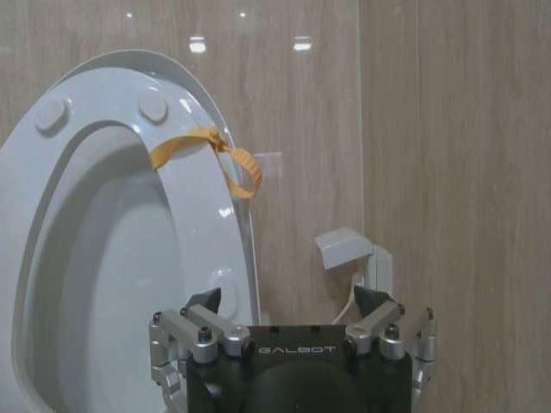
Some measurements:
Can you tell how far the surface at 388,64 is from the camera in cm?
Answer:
58.1 cm
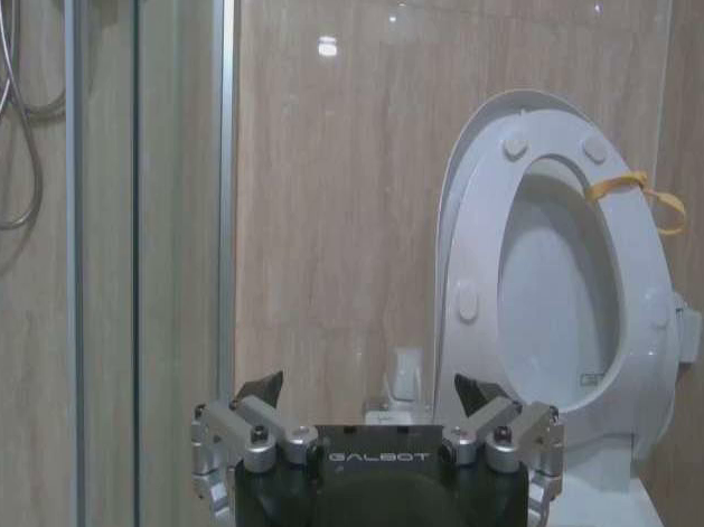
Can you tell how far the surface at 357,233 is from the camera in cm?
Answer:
85.2 cm
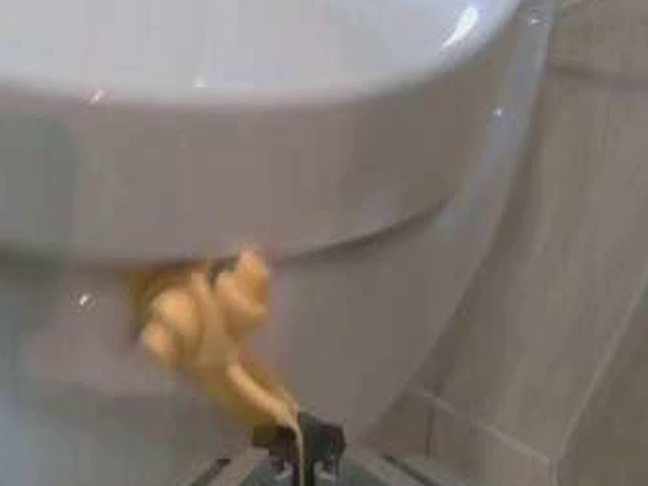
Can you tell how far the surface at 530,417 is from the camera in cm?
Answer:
78.9 cm
